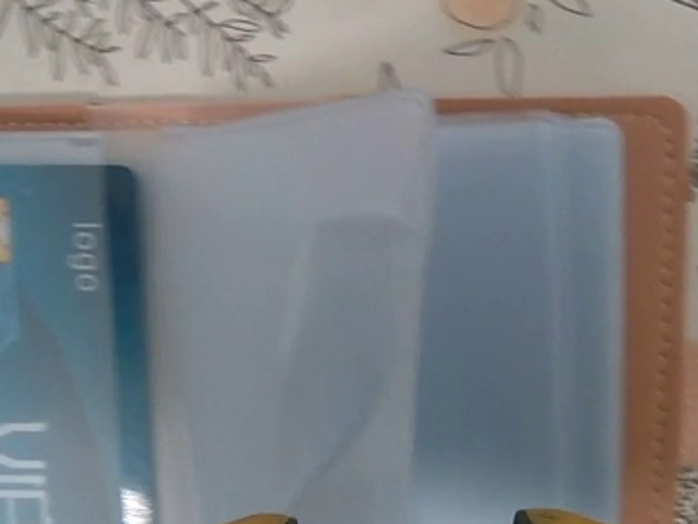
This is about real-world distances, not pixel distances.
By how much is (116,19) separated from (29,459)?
0.08 m

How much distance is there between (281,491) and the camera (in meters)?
0.13

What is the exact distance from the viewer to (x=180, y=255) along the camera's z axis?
0.13 metres

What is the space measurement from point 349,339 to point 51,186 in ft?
0.18

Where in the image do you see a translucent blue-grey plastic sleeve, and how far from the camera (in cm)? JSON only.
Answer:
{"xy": [335, 320], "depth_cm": 12.3}

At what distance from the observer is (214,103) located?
0.13 metres

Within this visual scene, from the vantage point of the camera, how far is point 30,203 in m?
0.13

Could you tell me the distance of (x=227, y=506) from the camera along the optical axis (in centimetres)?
13.1

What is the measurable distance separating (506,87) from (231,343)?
2.50 inches

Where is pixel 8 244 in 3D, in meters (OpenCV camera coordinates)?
(-0.057, -0.003, 0.129)

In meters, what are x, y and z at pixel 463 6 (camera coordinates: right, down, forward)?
(0.019, -0.043, 0.123)

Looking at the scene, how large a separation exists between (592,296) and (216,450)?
0.227 feet

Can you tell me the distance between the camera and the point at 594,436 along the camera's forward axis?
0.12 meters

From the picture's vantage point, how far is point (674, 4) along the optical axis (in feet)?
0.39

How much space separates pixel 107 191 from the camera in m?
0.13
